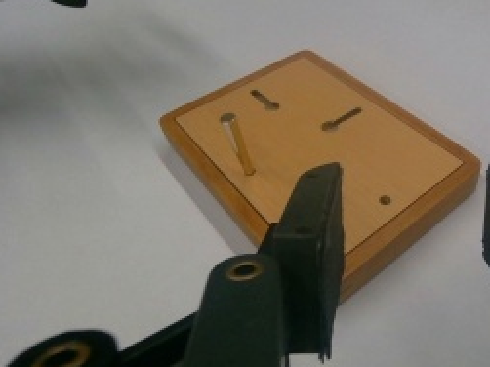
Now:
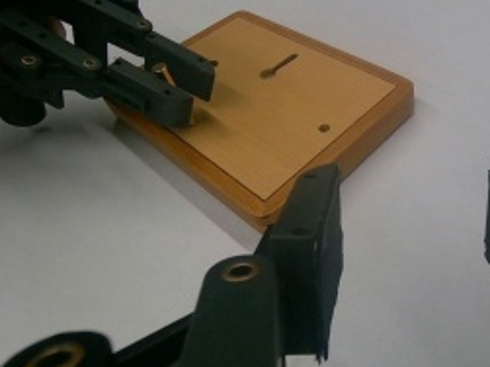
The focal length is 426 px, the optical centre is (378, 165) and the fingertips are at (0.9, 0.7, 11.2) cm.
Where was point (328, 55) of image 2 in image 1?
[394, 115]
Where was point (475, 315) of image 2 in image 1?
out of view
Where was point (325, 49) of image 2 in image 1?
[390, 108]
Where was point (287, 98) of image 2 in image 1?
[349, 158]
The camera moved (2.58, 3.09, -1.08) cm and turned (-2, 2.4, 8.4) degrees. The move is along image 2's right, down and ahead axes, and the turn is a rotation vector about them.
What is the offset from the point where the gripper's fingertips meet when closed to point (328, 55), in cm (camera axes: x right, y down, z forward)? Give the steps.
Match in image 1: (394, 115)
Lens distortion: small
With the camera's turn undone = (394, 115) rotated by (2, -2.4, -8.4) degrees = (368, 99)
Parallax in y = 99 - 55 = 44 px
Pixels from centre = 99 - 165 = -66 px
Depth = (focal length * move down - pixels from centre * move ahead) / parallax = (426 * 3.09 - (-66) * (-1.08)) / 44 = (1316.34 - 71.28) / 44 = 1245.06 / 44 = 28.3 cm
Right of the camera = (x - centre x) * depth / focal length = (328 - 378) * 28.3 / 426 = -3.3 cm
Down from the camera = (y - centre y) * depth / focal length = (55 - 165) * 28.3 / 426 = -7.3 cm
From the fingertips = (right, down, depth) - fingertips = (-3.3, -7.3, 28.3) - (0.9, 0.7, 11.2) = (-4.2, -8.0, 17.1) cm
Between the fingers? no
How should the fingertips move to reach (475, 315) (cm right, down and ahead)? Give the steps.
Match in image 1: out of view, so can't triangulate
Depth by eye ≈ 18.2 cm
Right of the camera = (x - centre x) * depth / focal length = (475 - 378) * 18.2 / 426 = 4.1 cm
Down from the camera = (y - centre y) * depth / focal length = (315 - 165) * 18.2 / 426 = 6.4 cm
From the fingertips = (right, down, depth) - fingertips = (4.1, 6.4, 18.2) - (0.9, 0.7, 11.2) = (3.2, 5.7, 7.0) cm
Between the fingers? no
